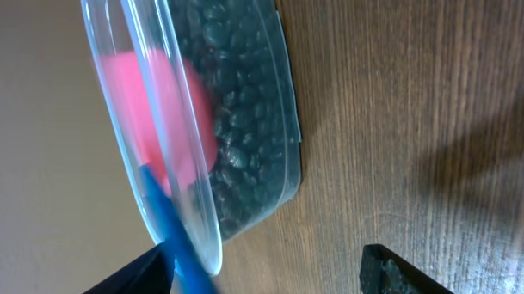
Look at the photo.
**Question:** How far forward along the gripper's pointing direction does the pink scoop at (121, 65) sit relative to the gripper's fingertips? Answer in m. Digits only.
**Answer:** 0.104

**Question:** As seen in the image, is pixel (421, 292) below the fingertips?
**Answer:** yes

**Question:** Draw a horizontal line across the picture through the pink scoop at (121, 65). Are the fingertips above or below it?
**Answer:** below

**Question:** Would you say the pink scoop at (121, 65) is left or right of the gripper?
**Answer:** left

